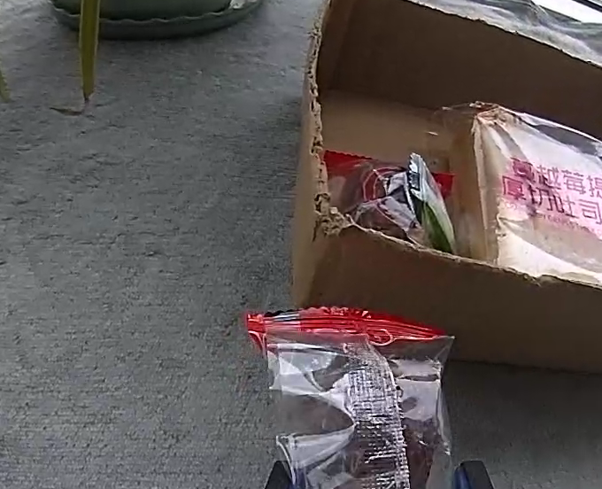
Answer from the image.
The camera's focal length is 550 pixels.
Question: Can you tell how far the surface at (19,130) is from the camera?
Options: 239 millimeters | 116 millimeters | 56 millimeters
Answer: 239 millimeters

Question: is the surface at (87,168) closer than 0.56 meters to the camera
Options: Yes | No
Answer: Yes

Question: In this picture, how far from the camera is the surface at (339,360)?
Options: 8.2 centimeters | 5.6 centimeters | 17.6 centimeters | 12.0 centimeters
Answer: 12.0 centimeters

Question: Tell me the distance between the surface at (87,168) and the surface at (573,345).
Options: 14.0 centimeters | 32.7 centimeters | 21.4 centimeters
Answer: 21.4 centimeters

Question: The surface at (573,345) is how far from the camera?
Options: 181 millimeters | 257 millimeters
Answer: 181 millimeters

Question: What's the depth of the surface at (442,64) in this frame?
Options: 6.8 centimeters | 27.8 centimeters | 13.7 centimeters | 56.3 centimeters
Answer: 27.8 centimeters

